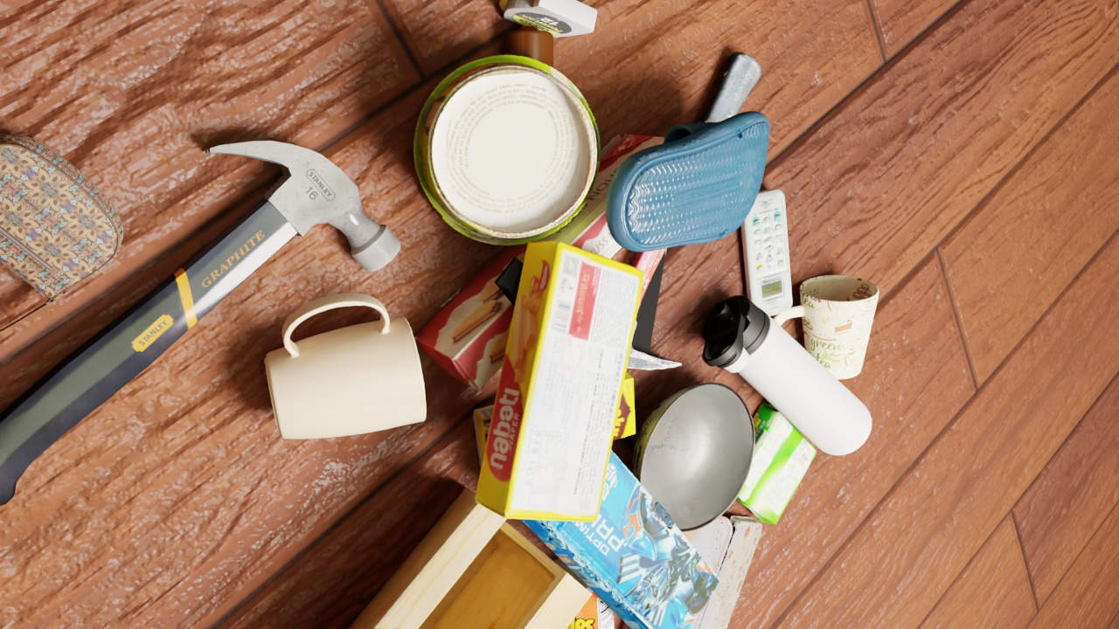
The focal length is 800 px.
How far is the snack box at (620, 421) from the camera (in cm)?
72.2
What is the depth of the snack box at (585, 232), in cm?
67.5
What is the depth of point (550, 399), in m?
0.58
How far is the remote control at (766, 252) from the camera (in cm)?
84.0
